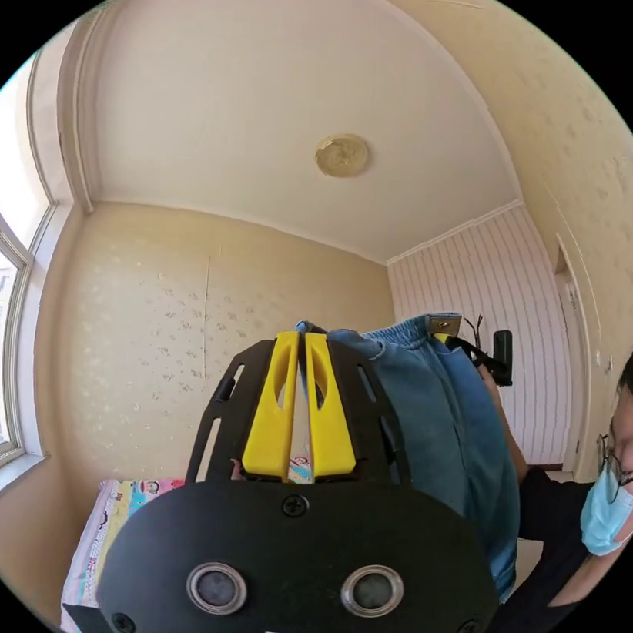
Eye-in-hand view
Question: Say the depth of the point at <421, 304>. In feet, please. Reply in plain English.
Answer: About 9.7 ft.

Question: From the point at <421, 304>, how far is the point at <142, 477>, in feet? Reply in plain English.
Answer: Best guess: 12.2 ft.

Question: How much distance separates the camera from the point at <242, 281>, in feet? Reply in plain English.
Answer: It's about 6.6 ft away.

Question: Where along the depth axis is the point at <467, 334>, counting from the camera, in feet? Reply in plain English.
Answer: It's about 7.5 ft away.

